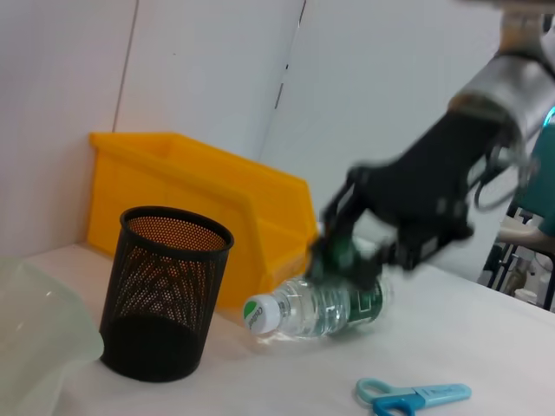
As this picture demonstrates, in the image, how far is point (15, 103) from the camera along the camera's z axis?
420 mm

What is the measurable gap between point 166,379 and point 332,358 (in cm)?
16.1

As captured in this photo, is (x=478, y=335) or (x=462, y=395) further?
(x=478, y=335)

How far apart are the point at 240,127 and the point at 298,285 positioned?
15.38 inches

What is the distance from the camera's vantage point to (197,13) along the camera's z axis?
595 millimetres

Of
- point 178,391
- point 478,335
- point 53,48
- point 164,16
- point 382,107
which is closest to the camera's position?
point 178,391

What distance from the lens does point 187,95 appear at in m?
0.64

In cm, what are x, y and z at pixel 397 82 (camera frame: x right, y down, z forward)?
(19.4, -19.7, 81.8)

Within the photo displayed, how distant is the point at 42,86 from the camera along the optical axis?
43.7cm

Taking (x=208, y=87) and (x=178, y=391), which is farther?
(x=208, y=87)

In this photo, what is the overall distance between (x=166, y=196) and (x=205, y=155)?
12.8 centimetres

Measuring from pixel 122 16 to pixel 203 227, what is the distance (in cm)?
22.3

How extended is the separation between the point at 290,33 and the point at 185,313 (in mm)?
595

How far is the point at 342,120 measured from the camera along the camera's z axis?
33.78 inches

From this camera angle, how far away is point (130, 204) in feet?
1.69

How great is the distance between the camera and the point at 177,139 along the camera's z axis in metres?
0.62

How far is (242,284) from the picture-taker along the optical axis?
1.567ft

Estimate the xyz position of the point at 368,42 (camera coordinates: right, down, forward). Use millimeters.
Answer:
(151, -260, 821)

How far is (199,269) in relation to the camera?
35.7 centimetres

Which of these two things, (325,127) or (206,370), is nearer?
(206,370)

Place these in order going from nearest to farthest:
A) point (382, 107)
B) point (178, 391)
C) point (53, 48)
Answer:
point (178, 391)
point (53, 48)
point (382, 107)

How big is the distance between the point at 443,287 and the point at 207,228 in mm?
450

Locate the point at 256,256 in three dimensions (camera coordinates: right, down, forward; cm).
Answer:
(-1.3, 4.1, 46.6)
